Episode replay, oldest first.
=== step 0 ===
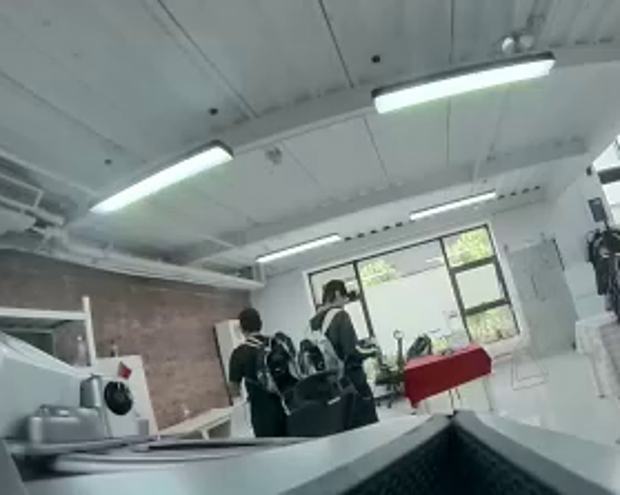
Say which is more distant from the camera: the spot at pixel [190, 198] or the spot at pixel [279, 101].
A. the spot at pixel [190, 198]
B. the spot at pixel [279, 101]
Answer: A
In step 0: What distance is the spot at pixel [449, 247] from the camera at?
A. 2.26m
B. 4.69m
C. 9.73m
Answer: B
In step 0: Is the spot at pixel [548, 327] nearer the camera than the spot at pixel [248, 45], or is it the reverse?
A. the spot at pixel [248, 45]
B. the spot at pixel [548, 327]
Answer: A
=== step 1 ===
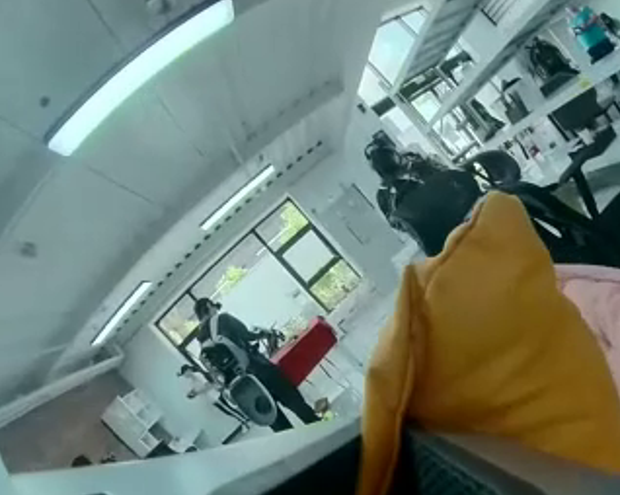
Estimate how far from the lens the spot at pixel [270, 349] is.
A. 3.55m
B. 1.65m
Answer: A
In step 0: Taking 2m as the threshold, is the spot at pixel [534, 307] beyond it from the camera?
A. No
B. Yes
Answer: B
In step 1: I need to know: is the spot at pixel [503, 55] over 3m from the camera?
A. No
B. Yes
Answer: A
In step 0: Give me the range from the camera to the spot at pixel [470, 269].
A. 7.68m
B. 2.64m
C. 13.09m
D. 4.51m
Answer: D
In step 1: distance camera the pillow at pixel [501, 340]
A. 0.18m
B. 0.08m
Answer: B
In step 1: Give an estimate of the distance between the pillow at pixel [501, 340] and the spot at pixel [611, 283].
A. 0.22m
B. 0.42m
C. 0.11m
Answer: B
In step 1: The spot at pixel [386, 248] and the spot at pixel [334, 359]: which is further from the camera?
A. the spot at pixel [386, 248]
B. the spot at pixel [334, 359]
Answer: A
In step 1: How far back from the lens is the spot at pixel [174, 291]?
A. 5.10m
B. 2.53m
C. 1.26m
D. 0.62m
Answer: A
